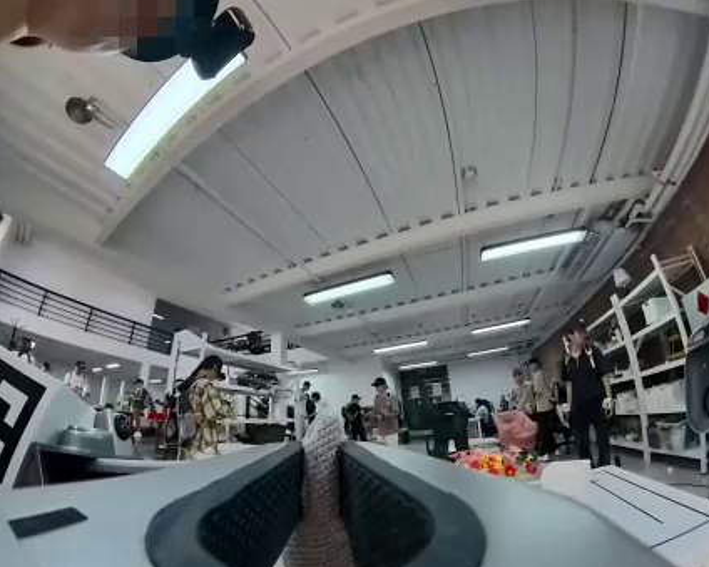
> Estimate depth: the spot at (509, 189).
241.9 centimetres.
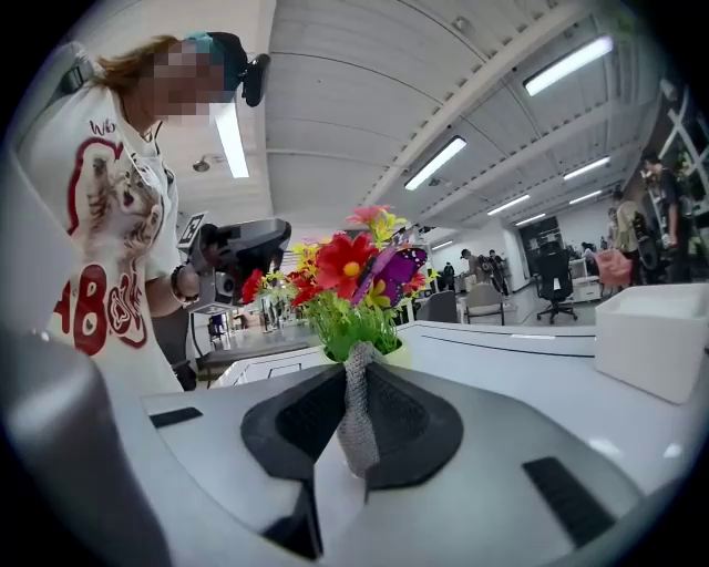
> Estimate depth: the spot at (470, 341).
30.4 centimetres.
